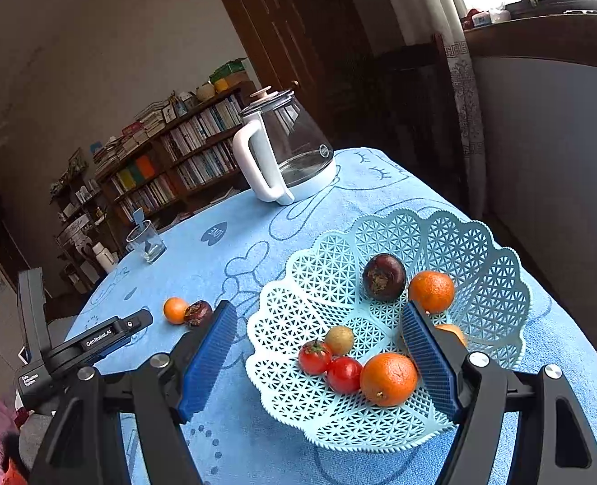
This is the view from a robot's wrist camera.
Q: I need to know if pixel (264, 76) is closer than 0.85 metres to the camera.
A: no
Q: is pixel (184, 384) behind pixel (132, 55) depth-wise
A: no
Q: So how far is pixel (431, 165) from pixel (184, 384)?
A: 1.29 metres
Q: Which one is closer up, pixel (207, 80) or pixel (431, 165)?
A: pixel (431, 165)
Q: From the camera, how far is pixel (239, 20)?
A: 1.39 metres
